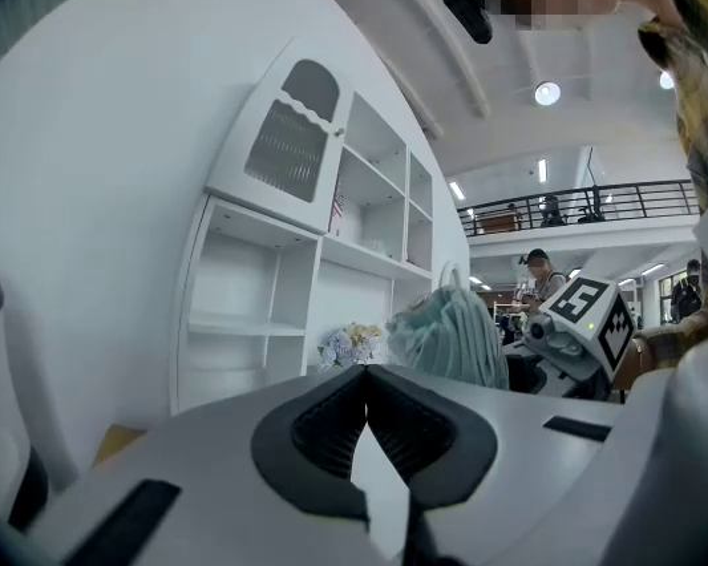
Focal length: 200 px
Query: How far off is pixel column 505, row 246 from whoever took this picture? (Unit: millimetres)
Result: 3489 millimetres
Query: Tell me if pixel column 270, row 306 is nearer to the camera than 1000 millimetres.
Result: Yes
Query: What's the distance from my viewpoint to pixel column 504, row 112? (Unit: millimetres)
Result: 3323 millimetres
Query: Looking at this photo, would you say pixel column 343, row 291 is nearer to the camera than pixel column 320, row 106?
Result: No
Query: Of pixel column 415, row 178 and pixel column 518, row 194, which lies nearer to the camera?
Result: Pixel column 415, row 178
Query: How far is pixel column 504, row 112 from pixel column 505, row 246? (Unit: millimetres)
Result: 3720 millimetres
